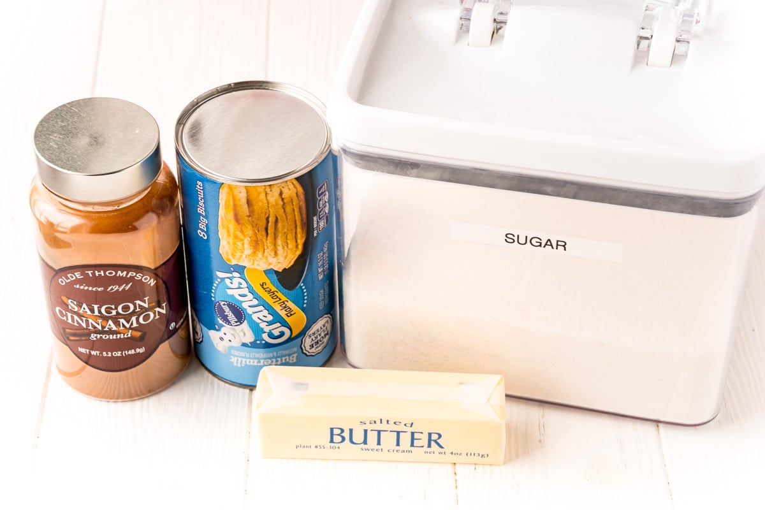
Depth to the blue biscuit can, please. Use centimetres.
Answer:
Close to 69.4 centimeters.
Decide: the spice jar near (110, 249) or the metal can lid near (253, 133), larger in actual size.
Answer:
the spice jar
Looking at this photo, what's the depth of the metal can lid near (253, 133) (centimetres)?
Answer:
The camera is 70.5 centimeters from the metal can lid near (253, 133).
